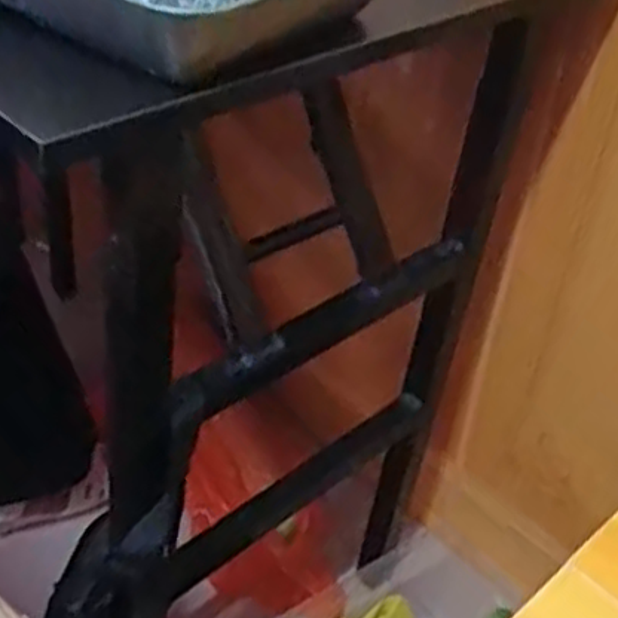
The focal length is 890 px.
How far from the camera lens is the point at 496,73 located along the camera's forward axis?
2.311 feet

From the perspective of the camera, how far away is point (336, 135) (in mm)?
681

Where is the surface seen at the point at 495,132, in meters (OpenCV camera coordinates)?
(0.155, -0.146, 0.743)

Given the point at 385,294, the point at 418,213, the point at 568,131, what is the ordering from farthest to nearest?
the point at 418,213, the point at 568,131, the point at 385,294

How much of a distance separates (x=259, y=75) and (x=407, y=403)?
1.585 feet

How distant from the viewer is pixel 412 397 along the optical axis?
0.899 m

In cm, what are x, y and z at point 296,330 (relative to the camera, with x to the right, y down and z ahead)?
(-1.0, 1.6, 66.8)

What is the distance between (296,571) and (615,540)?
0.649m

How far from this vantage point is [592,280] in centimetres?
84.1

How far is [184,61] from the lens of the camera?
0.427 m

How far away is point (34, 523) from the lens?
1094mm

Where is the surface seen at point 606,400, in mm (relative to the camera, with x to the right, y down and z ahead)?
(290, 88, 891)

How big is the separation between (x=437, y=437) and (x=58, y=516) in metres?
0.475

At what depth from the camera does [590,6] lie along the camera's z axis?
2.304 feet

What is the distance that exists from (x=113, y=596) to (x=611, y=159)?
1.780ft

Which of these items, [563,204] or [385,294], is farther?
[563,204]

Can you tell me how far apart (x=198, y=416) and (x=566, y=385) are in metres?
0.451

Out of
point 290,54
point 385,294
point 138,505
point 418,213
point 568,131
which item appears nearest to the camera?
point 290,54

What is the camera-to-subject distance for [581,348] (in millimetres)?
888

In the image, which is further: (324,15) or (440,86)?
(440,86)

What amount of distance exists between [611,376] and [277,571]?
0.486 metres

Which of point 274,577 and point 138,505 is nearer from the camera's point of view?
point 138,505

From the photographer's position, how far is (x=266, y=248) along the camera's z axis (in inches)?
26.10
